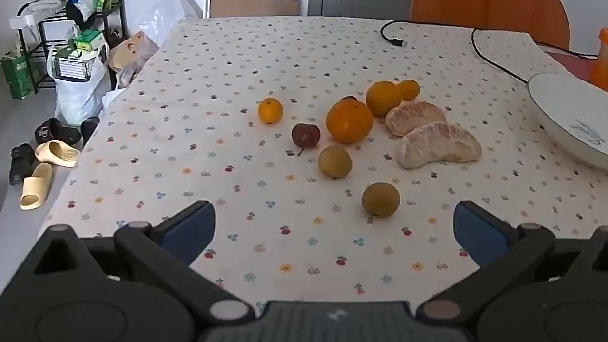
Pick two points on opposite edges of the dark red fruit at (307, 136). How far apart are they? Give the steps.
Real size ~ 2.7 cm
Edges: (291, 136), (321, 136)
Size in the image = 321 - 291 = 30 px
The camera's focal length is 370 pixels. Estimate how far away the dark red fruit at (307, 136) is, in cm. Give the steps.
Distance from the camera = focal length * real size / size in the image = 370 * 2.7 / 30 = 33.3 cm
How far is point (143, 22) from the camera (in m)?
1.515
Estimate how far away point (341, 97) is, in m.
0.414
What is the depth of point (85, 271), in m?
0.060
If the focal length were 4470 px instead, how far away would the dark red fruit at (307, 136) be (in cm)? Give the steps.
Distance from the camera = focal length * real size / size in the image = 4470 * 2.7 / 30 = 402.3 cm
